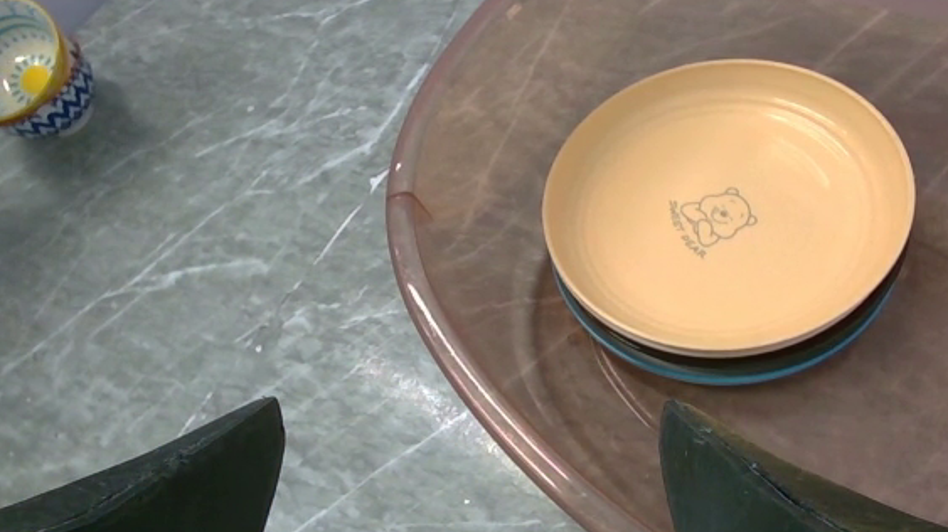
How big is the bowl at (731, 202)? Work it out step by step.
Actual size ≈ 19.7 cm
Opposite edges: (543, 207), (913, 207)
Size in the image = 913 − 543 = 370 px
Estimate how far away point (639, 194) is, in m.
0.410
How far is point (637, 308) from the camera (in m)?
0.375
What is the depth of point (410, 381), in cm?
44.4
